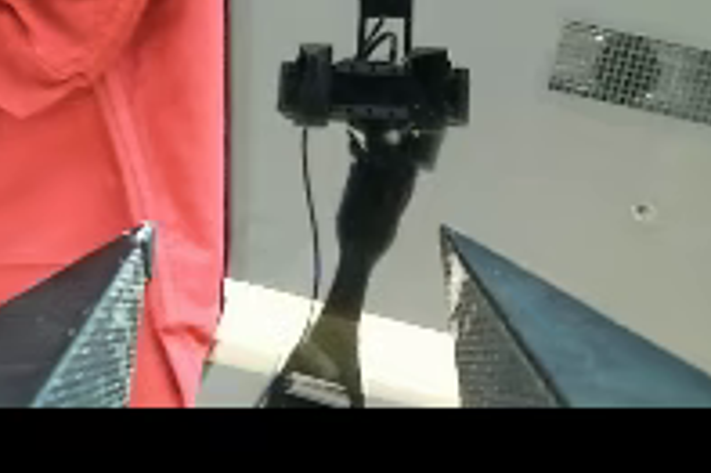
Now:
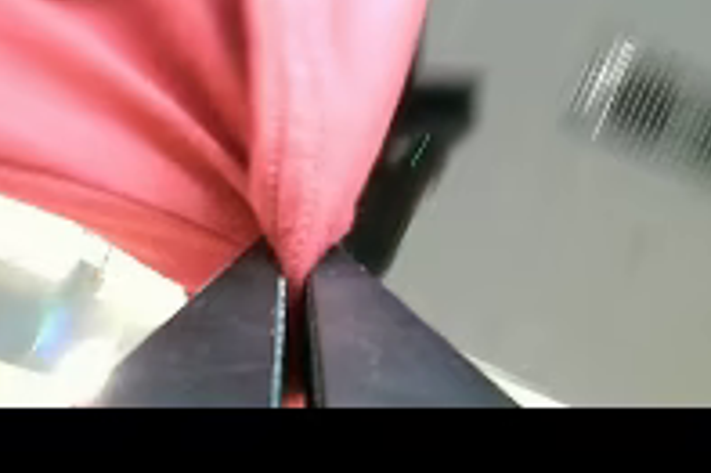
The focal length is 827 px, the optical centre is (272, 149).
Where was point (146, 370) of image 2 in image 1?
on the gripper
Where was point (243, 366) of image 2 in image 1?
on the gripper
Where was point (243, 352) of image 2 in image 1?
on the gripper
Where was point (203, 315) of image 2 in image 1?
on the gripper
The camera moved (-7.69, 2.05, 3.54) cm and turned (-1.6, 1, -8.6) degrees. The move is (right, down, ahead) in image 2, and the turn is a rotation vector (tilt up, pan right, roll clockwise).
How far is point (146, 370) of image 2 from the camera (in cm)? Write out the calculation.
In image 1: it moves with the camera, so can't triangulate
Depth by eye ≈ 10.8 cm
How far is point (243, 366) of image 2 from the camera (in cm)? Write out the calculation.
In image 1: it moves with the camera, so can't triangulate
Depth by eye ≈ 11.0 cm
